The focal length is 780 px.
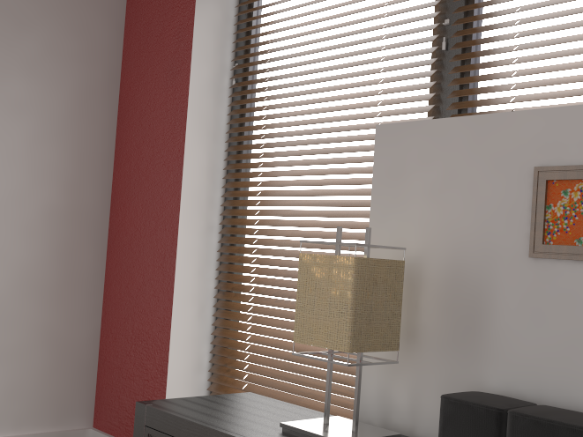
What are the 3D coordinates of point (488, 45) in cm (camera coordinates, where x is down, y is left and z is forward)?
(-50, -56, 228)

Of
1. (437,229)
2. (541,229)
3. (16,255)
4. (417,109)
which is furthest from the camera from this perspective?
(16,255)

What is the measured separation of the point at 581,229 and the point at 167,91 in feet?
5.90

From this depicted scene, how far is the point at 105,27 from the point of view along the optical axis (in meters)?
3.22

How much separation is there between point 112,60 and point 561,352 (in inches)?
88.5

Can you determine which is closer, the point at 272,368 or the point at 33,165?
the point at 272,368

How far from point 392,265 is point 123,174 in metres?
1.68

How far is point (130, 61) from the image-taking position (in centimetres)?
322

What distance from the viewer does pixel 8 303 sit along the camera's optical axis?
9.64 ft

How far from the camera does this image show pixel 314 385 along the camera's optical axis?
2.56 meters

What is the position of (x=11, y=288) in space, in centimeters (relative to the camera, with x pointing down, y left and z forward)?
(27, 107, 295)

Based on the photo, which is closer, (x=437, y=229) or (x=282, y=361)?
(x=437, y=229)

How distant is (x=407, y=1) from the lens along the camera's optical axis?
8.20ft

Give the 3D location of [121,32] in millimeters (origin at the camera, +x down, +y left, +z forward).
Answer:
(-787, 718, 3269)

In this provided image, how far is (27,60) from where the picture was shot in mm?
2982

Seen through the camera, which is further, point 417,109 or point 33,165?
point 33,165

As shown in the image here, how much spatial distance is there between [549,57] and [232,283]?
141 cm

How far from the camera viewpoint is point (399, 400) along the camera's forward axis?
1975 mm

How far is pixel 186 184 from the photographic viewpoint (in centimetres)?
290

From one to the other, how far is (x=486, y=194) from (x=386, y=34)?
2.75 feet

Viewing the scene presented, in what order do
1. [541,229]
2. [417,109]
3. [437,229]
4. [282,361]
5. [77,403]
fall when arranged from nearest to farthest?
1. [541,229]
2. [437,229]
3. [417,109]
4. [282,361]
5. [77,403]

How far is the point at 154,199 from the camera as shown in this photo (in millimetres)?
3010

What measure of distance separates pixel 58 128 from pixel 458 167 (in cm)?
178
